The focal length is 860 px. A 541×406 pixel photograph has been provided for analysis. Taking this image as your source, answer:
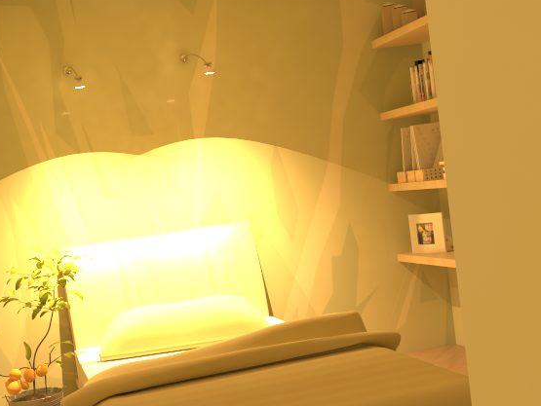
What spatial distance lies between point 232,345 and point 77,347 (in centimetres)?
118

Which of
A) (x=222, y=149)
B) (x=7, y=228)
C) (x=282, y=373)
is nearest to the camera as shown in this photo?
(x=282, y=373)

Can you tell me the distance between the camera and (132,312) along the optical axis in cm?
411

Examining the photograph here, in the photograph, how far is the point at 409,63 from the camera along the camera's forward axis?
5.01 m

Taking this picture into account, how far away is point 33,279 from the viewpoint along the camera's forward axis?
13.0 ft

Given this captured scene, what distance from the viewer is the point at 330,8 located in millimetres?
4878

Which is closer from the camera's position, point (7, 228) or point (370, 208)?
point (7, 228)

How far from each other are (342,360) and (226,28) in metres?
2.27

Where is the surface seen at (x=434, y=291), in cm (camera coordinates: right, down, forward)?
(94, 51, 504)

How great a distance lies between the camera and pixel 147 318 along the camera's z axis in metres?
3.94

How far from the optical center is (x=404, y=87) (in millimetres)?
5001

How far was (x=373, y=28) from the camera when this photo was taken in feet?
16.2

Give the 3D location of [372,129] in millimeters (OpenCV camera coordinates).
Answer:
(569, -411, 4942)

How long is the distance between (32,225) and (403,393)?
251 centimetres

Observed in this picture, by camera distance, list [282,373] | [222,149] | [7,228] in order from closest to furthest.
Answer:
[282,373] < [7,228] < [222,149]

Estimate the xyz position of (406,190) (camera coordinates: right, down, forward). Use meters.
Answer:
(0.77, -0.07, 5.00)

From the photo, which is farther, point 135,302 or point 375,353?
point 135,302

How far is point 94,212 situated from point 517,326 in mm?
3893

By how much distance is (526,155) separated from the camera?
27.7 inches

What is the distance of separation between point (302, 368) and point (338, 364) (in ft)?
0.41

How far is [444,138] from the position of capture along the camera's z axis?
0.82m

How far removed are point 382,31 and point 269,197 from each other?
113cm

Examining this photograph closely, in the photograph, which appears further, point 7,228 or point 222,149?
point 222,149
